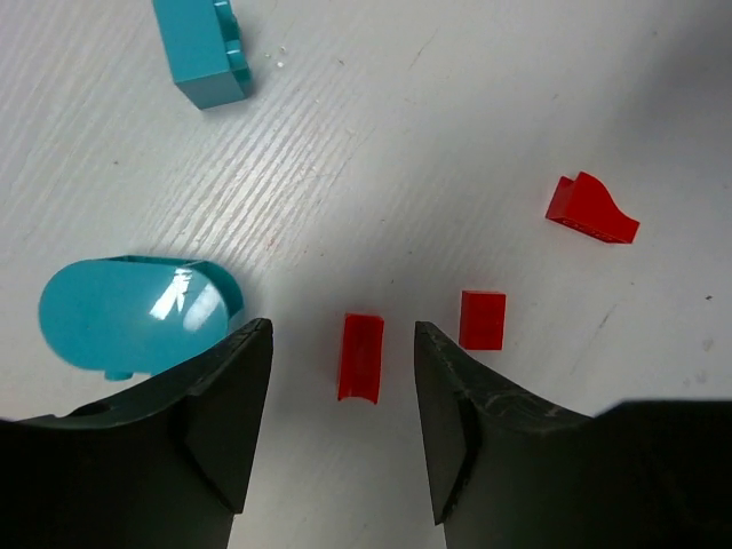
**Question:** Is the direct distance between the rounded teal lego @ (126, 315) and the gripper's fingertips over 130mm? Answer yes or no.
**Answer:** no

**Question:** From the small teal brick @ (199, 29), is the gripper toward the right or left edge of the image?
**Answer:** right

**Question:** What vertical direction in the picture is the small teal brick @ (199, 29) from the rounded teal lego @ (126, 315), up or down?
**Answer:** up

